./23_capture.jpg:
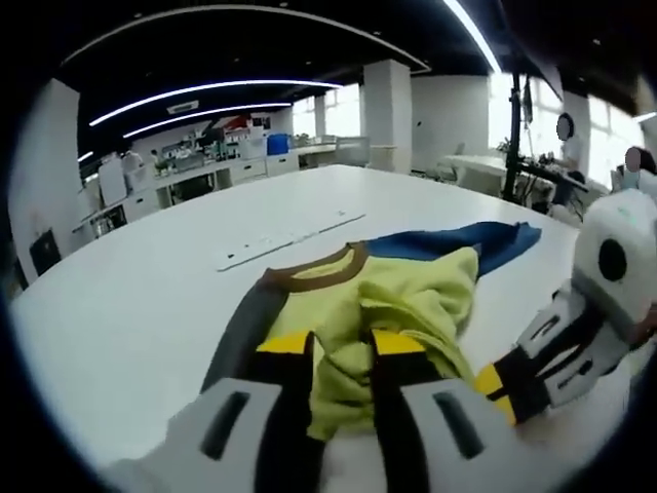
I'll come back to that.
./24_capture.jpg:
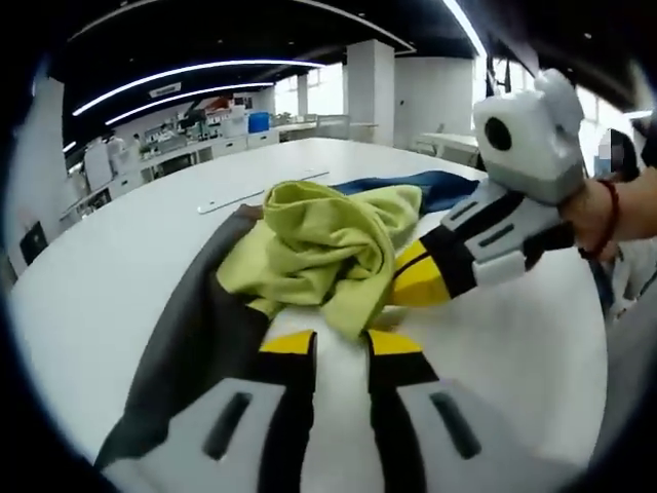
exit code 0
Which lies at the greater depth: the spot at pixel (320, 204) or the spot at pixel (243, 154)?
the spot at pixel (243, 154)
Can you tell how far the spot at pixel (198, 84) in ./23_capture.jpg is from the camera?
117.8 in
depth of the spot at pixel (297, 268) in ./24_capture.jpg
5.9 in
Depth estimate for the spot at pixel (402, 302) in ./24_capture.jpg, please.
5.0 in
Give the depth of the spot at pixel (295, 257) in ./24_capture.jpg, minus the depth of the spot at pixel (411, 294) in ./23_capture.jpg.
-1.1 in
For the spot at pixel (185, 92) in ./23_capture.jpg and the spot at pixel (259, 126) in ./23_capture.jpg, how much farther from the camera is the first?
48.8 in
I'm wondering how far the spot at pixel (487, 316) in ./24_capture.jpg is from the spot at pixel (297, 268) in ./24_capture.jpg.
6.2 in
